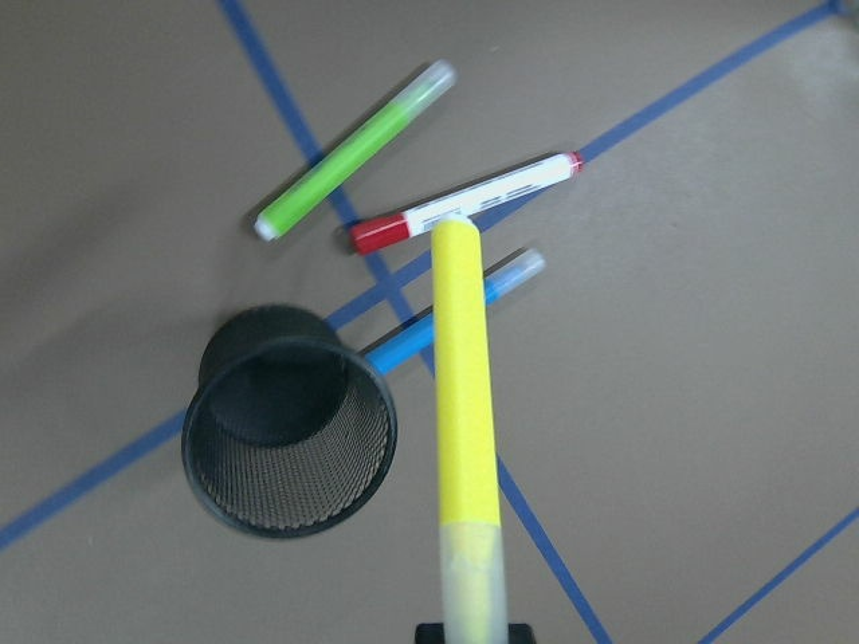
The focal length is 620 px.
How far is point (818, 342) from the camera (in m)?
0.48
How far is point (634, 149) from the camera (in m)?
0.40
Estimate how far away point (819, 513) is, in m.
0.52
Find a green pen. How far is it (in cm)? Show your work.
Location: (400, 110)
Endpoints: (259, 233), (452, 68)
Apparent size = sqrt((452 - 259)^2 + (233 - 68)^2) = 254 px
Real size ≈ 14.0 cm
Depth = focal length * real size / apparent size = 620 * 14.0 / 254 = 34.2 cm
